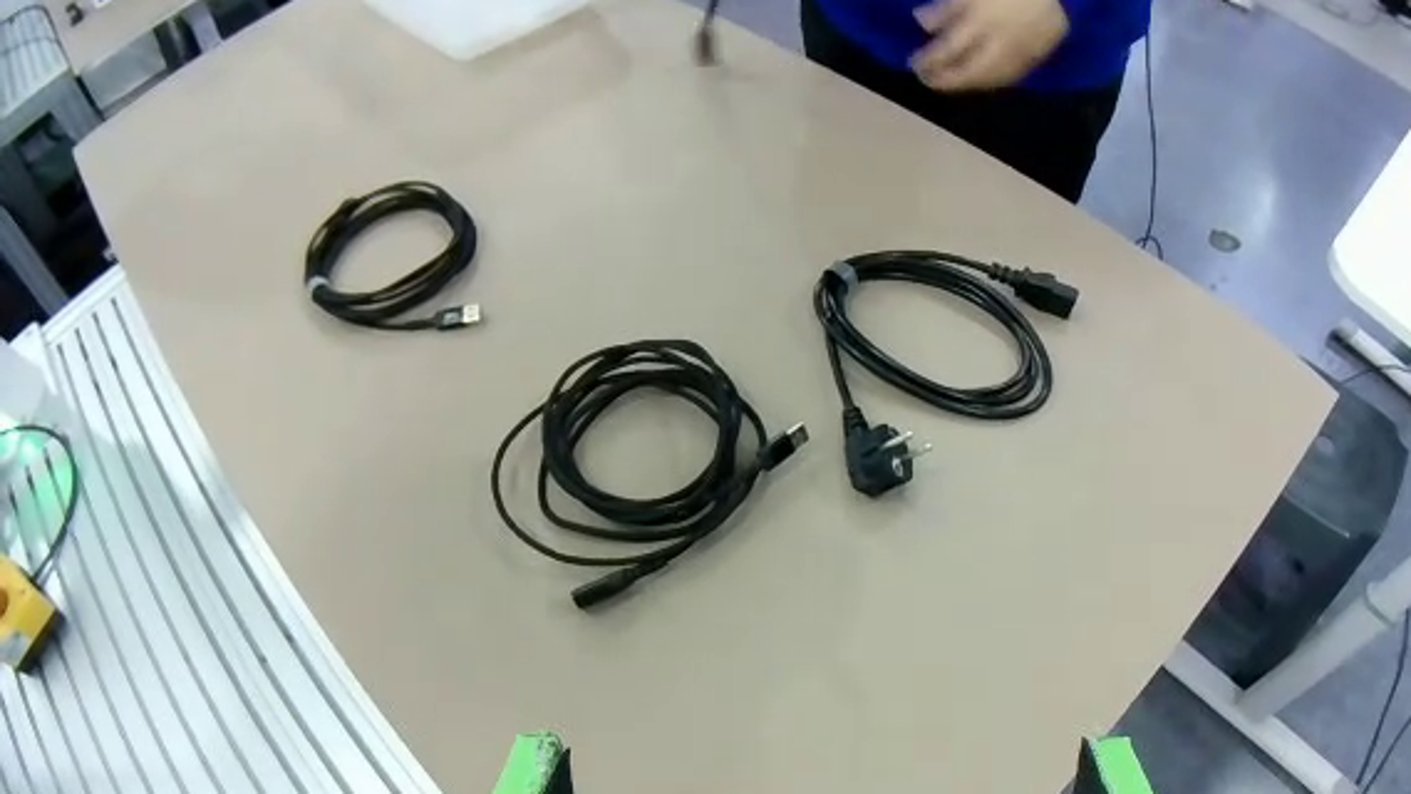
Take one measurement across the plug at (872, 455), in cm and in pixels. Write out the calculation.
True size ~ 4.2 cm
Opposite edges: (847, 443), (911, 475)
Size in the image = sqrt((911 - 847)**2 + (475 - 443)**2) = 72 px
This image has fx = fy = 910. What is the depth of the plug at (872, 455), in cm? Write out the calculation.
Distance from the camera = focal length * true size / size in the image = 910 * 4.2 / 72 = 53.1 cm
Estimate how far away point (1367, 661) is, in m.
1.39
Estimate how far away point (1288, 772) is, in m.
1.29
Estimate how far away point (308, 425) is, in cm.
55.2
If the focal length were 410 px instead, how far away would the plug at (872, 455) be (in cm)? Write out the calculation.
Distance from the camera = focal length * true size / size in the image = 410 * 4.2 / 72 = 23.9 cm
